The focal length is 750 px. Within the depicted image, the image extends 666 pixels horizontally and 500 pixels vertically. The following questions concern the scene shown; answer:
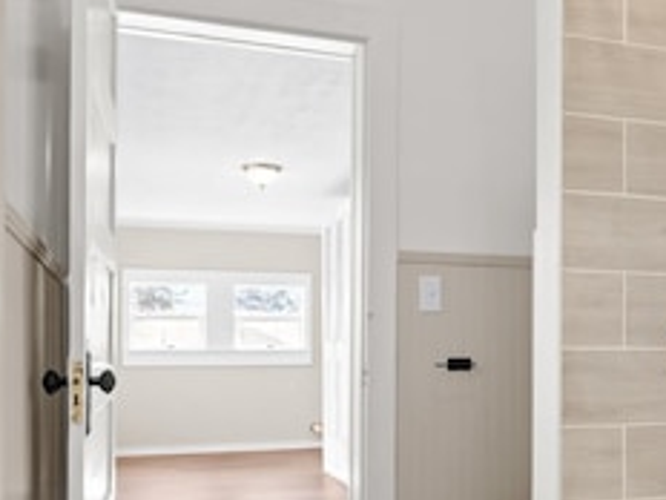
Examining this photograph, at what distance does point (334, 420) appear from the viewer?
20.4 feet

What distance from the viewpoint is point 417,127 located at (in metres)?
2.65

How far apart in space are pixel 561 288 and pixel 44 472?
1.34m

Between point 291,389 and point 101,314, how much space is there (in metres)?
5.97

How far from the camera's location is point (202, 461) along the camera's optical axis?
687cm

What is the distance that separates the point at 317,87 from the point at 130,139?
62.7 inches

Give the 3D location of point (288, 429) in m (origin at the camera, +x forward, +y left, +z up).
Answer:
(7.70, 0.43, -1.90)

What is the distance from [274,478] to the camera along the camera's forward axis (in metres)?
5.76

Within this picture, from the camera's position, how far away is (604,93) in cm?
201

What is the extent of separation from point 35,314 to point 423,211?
1.38 metres

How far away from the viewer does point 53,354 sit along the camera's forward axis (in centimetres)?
188

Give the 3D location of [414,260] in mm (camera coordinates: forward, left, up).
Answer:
(2590, -294, -49)

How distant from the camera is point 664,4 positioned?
208 centimetres

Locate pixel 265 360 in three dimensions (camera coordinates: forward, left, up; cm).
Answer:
(778, 66, -119)

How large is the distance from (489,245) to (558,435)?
94cm

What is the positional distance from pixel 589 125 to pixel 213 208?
5478 mm

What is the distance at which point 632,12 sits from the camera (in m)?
2.05

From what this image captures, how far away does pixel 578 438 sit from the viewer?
1.88 meters
